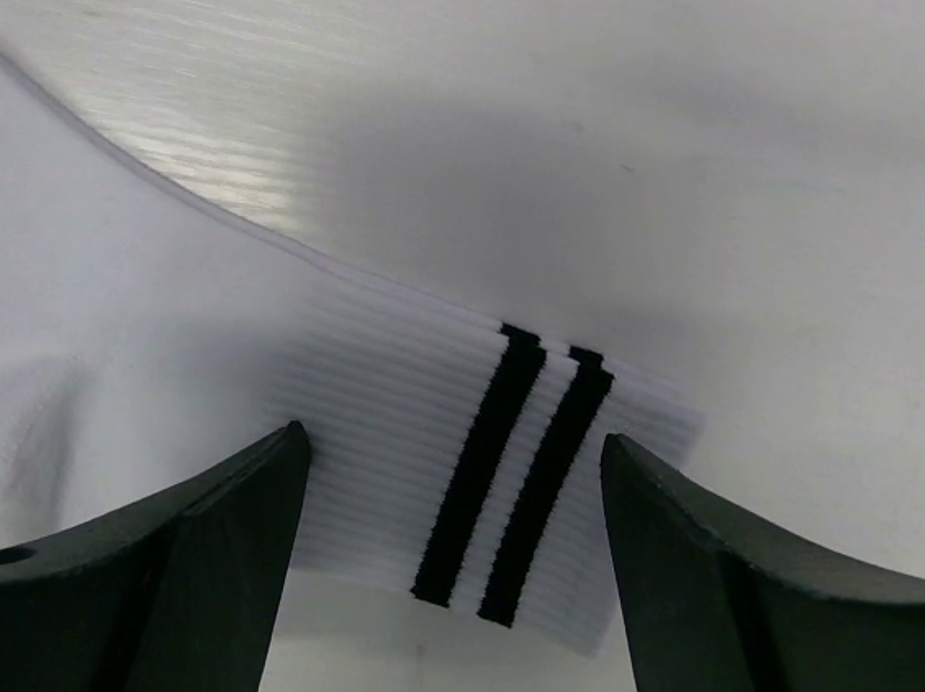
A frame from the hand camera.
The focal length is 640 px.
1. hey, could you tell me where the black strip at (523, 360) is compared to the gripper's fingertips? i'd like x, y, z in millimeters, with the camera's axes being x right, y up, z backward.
17, 20, -6
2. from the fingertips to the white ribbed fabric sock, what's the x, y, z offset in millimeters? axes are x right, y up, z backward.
-68, 26, 9
